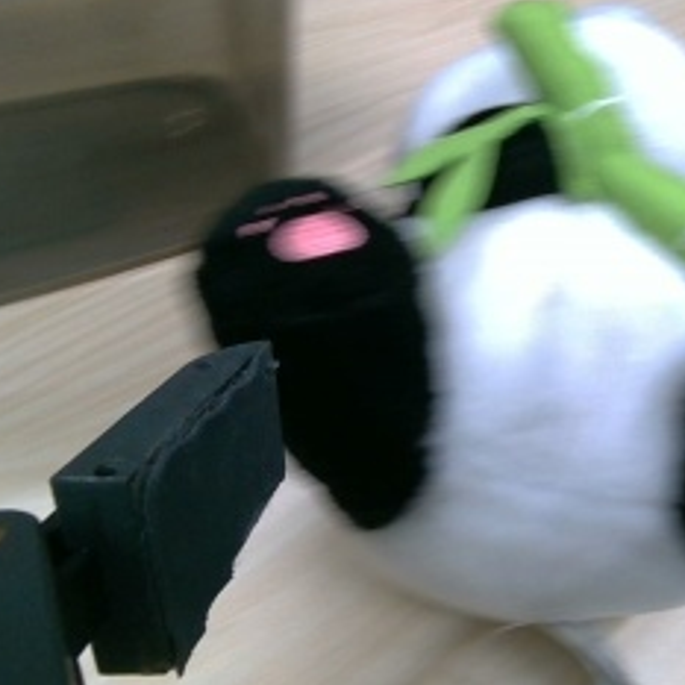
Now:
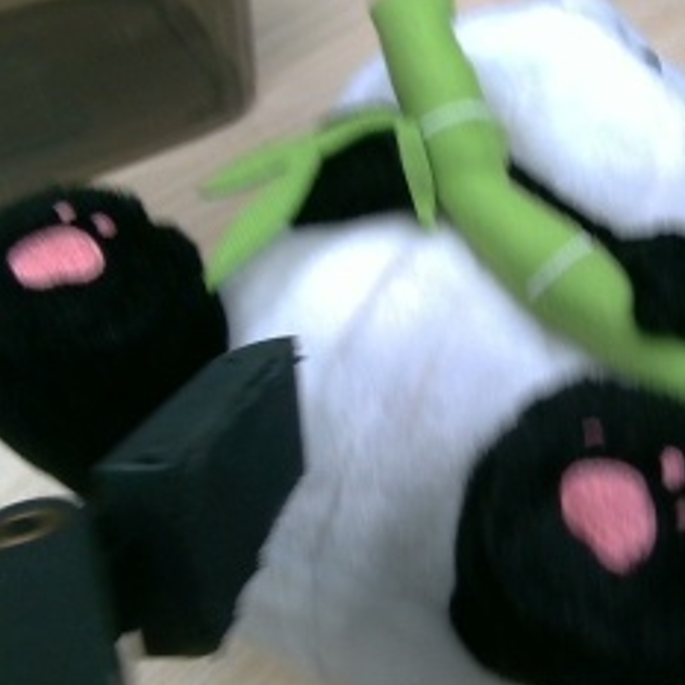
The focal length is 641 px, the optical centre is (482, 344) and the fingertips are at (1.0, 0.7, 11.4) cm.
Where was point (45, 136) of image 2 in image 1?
[67, 231]
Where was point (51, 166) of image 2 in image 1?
[72, 259]
